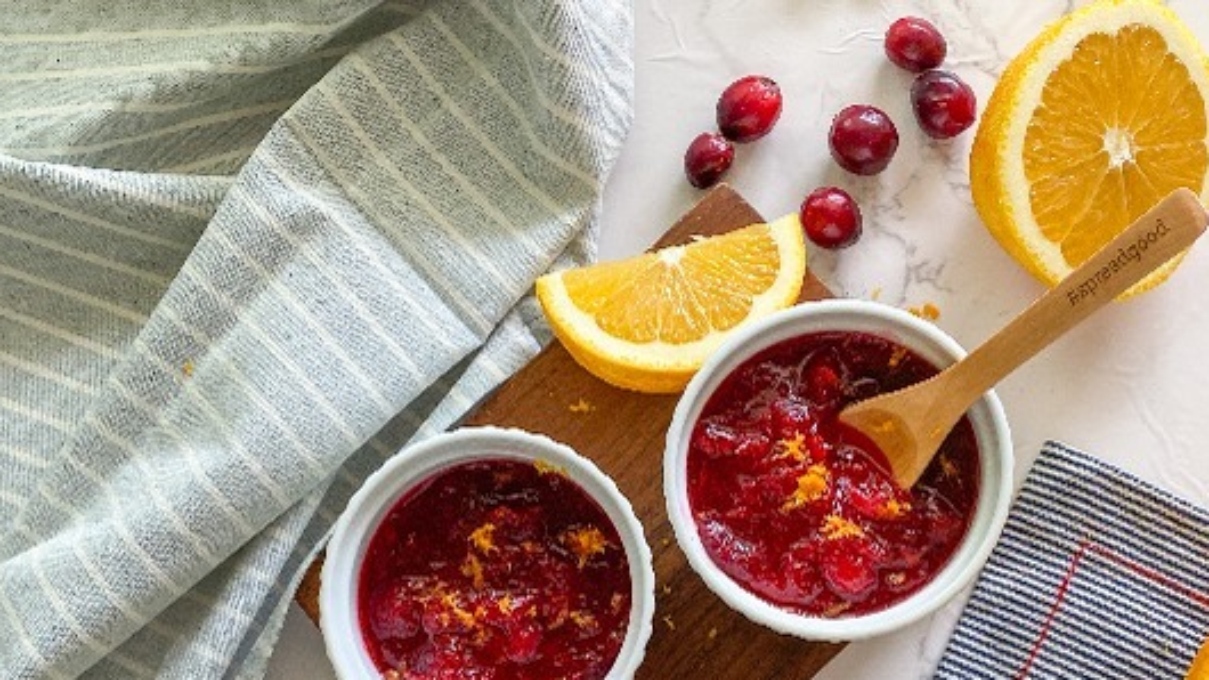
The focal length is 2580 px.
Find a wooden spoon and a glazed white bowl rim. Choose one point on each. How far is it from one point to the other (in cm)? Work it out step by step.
Wooden spoon: pixel (1023, 338), depth ≈ 63.8 cm
Glazed white bowl rim: pixel (352, 628), depth ≈ 66.1 cm
Offset across the image ≈ 18.4 cm
Depth offset = 66.1 - 63.8 = 2.3 cm
Distance = √(offset across the image² + depth offset²) = √(18.4² + 2.3²) = 18.5 cm
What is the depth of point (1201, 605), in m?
0.705
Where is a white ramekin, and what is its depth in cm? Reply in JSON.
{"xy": [842, 322], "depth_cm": 66.0}
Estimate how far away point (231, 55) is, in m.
0.707
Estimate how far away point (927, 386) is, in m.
0.645
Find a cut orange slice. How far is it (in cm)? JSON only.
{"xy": [674, 302], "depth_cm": 67.6}
